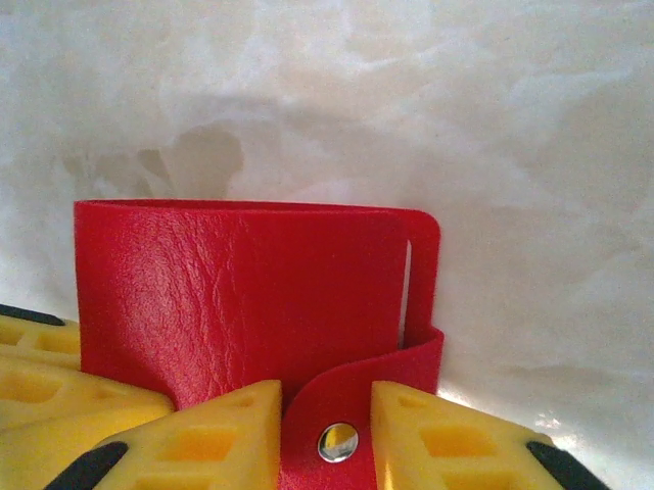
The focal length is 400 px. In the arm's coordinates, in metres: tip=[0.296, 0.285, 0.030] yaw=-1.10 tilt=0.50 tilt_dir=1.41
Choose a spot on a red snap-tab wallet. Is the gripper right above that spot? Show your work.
Red snap-tab wallet: pixel (209, 298)
Spot straight below the gripper: (329, 401)
Error right in the image ≈ -0.024 m
Error up in the image ≈ 0.026 m
Image right, in the arm's axes = (cos(yaw), sin(yaw)) = (cos(-1.10), sin(-1.10)) = (0.454, -0.891)
Image up, in the arm's axes = (-sin(yaw), cos(yaw)) = (0.891, 0.454)
Move = error right * image right + error up * image up = -0.024 * (0.454, -0.891) + 0.026 * (0.891, 0.454) = (0.012, 0.033) m
Target = tip + move = (0.296, 0.285) + (0.012, 0.033) = (0.308, 0.318) m
Distance to move = sqrt(0.012^2 + 0.033^2) = 0.035 m
Lined up (within 0.02 m)? 0.035 >= 0.02, so no
